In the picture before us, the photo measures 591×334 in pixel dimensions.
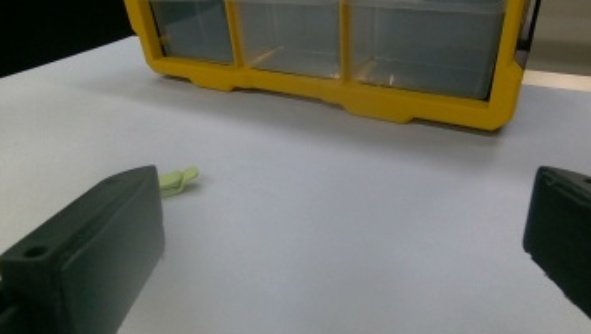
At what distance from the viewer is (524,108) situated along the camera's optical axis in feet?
1.006

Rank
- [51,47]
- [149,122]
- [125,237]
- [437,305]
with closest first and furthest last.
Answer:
1. [125,237]
2. [437,305]
3. [149,122]
4. [51,47]

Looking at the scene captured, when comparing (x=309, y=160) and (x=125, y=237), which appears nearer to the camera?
(x=125, y=237)

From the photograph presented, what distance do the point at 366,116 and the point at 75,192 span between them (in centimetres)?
22.9

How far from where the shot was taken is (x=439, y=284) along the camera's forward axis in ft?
0.574

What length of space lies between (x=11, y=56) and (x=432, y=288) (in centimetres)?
71.2

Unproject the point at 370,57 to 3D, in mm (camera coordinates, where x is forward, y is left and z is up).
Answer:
(309, -62, 91)

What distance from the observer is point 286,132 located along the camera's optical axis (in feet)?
1.015

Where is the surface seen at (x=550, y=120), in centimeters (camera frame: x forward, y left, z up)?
(28.6, -20.0, 3.7)

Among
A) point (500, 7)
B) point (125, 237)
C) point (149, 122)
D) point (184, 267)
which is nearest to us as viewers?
point (125, 237)

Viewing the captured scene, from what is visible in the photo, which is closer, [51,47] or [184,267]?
[184,267]

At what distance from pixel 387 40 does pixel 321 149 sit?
103mm

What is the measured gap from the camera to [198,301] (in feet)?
0.592

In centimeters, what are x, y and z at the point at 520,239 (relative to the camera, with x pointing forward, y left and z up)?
(19.2, -11.7, -3.8)

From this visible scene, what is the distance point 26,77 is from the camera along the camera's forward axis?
508mm

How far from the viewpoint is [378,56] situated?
304mm

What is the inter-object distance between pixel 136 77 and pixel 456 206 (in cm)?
40.8

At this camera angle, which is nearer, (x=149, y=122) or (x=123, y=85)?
(x=149, y=122)

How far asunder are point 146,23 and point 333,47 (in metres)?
0.229

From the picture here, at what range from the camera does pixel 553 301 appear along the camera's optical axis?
161 mm

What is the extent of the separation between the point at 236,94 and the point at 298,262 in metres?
0.237

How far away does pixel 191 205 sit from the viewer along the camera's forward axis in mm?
242

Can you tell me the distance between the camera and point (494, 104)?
26.2 centimetres
